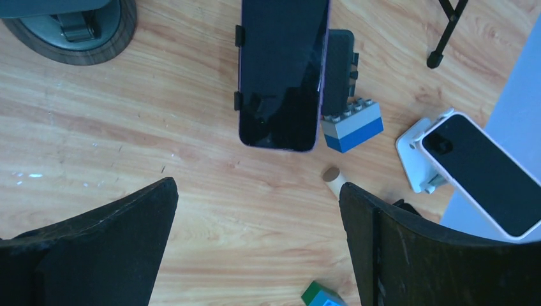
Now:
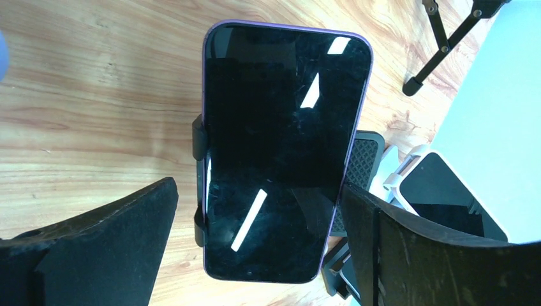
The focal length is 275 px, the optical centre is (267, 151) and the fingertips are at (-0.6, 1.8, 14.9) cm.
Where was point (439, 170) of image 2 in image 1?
[467, 131]
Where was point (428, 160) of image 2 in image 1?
[453, 121]
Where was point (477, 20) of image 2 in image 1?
out of view
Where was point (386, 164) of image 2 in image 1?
[414, 130]
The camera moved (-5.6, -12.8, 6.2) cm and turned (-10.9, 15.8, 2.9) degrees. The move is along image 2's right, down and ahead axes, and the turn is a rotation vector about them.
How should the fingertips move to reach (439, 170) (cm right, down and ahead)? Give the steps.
Match in image 1: (467, 131)
Lens distortion: small
Without the rotation = (467, 131) rotated by (10.9, -15.8, -2.9) degrees = (370, 76)
Parallax in y = 76 - 170 = -94 px
Pixels from centre = 76 - 151 = -75 px
Depth = (focal length · move down - pixels from centre · move ahead) / parallax = (275 · (-12.8) - (-75) · 6.2) / (-94) = (-3520 - (-465)) / (-94) = -3055 / (-94) = 32.5 cm
Right of the camera ≈ 20.6 cm
Down from the camera ≈ 2.3 cm
Offset = (right, down, depth) - fingertips = (20.6, 2.3, 32.5) - (-0.6, 1.8, 14.9) = (21.2, 0.5, 17.6) cm
Between the fingers? no
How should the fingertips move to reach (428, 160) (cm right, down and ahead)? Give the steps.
Match in image 1: (453, 121)
Lens distortion: small
Without the rotation = (453, 121) rotated by (10.9, -15.8, -2.9) degrees = (360, 67)
Parallax in y = 67 - 160 = -93 px
Pixels from centre = 67 - 151 = -84 px
Depth = (focal length · move down - pixels from centre · move ahead) / parallax = (275 · (-12.8) - (-84) · 6.2) / (-93) = (-3520 - (-520.8)) / (-93) = -2999.2 / (-93) = 32.2 cm
Right of the camera ≈ 19.0 cm
Down from the camera ≈ 1.1 cm
Offset = (right, down, depth) - fingertips = (19.0, 1.1, 32.2) - (-0.6, 1.8, 14.9) = (19.6, -0.7, 17.3) cm
Between the fingers? no
